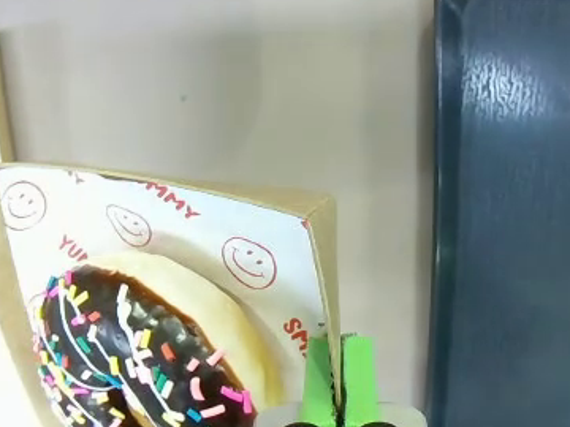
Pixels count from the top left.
Query: Pixel (412,146) is how far from the camera? Tell me briefly.
Result: The scene depth at pixel (412,146) is 33.4 cm.
Query: Pixel (399,116) is how far from the camera? Tell me briefly.
Result: The scene depth at pixel (399,116) is 32.9 cm.
Query: Pixel (554,231) is how far from the camera? Tell me briefly.
Result: The scene depth at pixel (554,231) is 33.6 cm.
Query: Pixel (0,206) is how far from the camera? Tell me briefly.
Result: The scene depth at pixel (0,206) is 17.5 cm.
Query: Pixel (266,350) is how far from the camera? Tell me briefly.
Result: The scene depth at pixel (266,350) is 15.4 cm.
Query: Pixel (271,0) is how far from the camera? Tell me briefly.
Result: The scene depth at pixel (271,0) is 31.4 cm.
Query: depth from camera for pixel (7,95)
Tell me briefly.
Result: The distance between the lens and pixel (7,95) is 35.2 cm.
Query: Pixel (0,206) from pixel (399,116), distance? Use a full sentence.
Result: A straight line from pixel (0,206) to pixel (399,116) would be 22.9 cm long.
